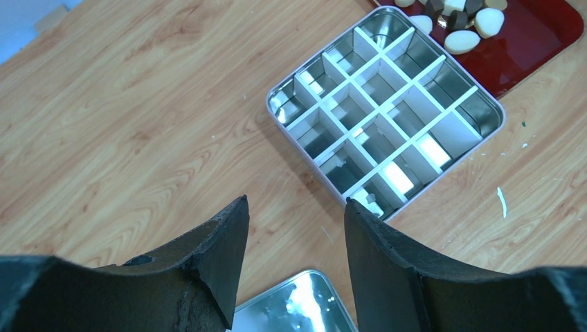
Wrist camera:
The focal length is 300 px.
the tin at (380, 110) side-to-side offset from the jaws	right 8.4 cm
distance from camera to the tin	30.7 cm
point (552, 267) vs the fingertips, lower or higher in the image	lower
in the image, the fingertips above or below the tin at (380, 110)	below
